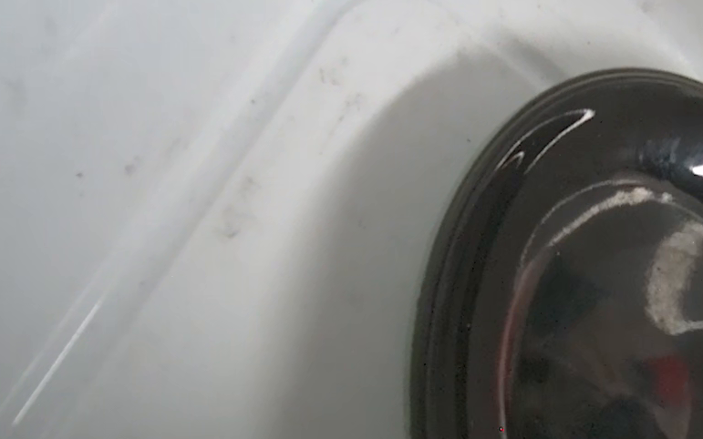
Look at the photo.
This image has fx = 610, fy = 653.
Operator: Which one is more distant from the lens: point (267, 357) or point (394, 62)?
A) point (394, 62) B) point (267, 357)
Robot: A) point (394, 62)
Operator: what is distance of point (127, 13) to the camera
A) 7.3cm B) 19.4cm C) 11.9cm D) 31.7cm
Robot: C) 11.9cm
Operator: Can you tell me whether point (452, 246) or point (647, 244) is closer to the camera?
A) point (647, 244) B) point (452, 246)
Robot: B) point (452, 246)
Operator: depth from camera for point (629, 422)
A) 22.3cm B) 12.3cm
Robot: B) 12.3cm
Operator: Where along the depth axis is point (501, 431), counting from the camera?
A) 10.8cm B) 4.1cm C) 6.6cm
Robot: A) 10.8cm
Operator: How far is point (629, 422) away from point (452, 246)?
A) 2.9cm B) 5.7cm C) 0.8cm D) 1.5cm
Robot: B) 5.7cm
